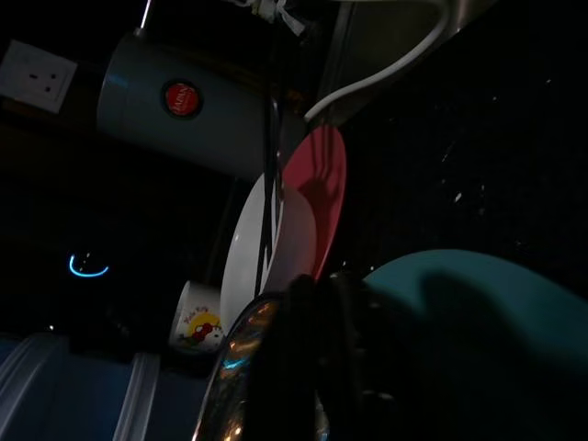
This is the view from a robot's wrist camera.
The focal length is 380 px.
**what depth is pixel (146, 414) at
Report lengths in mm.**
Along the camera's viewing axis, pixel (146, 414) is 313 mm out.

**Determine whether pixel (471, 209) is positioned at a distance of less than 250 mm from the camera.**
Yes

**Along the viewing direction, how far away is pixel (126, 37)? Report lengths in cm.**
Along the camera's viewing axis, pixel (126, 37) is 41.4 cm out.

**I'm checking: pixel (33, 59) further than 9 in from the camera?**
Yes

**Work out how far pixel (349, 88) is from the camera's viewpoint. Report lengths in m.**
In camera coordinates, pixel (349, 88) has a depth of 0.491 m.

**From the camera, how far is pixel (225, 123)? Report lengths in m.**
The estimated depth of pixel (225, 123) from the camera is 0.440 m.

